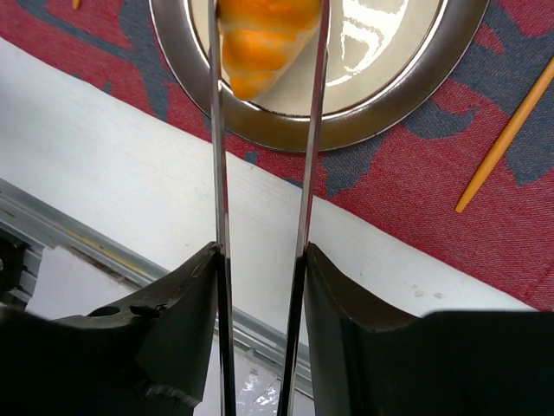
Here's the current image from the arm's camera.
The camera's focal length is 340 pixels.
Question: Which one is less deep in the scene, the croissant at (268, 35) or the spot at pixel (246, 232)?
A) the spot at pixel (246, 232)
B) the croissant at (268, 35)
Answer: B) the croissant at (268, 35)

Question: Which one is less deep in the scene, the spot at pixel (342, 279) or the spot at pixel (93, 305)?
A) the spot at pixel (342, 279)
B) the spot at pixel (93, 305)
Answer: A) the spot at pixel (342, 279)

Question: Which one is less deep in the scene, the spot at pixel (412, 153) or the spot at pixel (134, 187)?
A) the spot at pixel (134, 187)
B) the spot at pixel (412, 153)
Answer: B) the spot at pixel (412, 153)

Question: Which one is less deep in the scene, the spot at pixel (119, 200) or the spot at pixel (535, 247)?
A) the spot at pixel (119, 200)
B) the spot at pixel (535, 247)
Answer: B) the spot at pixel (535, 247)

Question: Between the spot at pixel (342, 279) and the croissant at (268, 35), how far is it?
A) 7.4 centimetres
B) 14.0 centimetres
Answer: B) 14.0 centimetres

